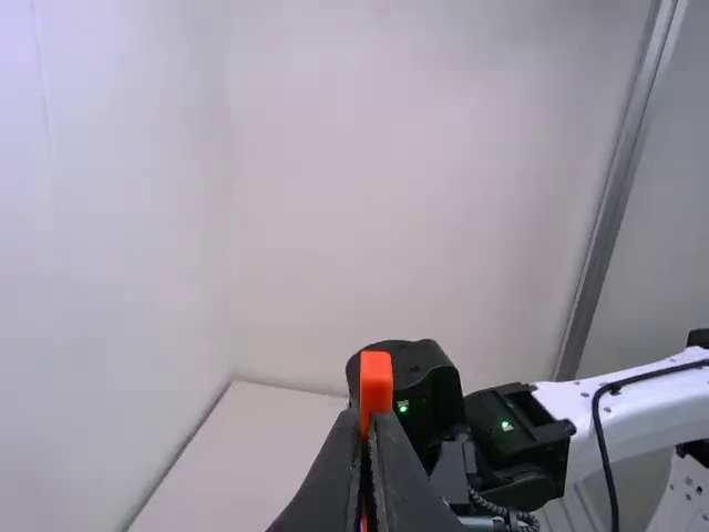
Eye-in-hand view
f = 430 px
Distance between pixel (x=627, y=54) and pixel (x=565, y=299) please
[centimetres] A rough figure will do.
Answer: 49 cm
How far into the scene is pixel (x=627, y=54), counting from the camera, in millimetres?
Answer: 782 mm
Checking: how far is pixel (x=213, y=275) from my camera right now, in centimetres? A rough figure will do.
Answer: 95 cm
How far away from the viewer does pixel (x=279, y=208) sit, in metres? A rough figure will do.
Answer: 0.96 m
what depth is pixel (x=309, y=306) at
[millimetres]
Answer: 1029 mm
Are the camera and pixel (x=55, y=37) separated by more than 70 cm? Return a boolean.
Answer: False
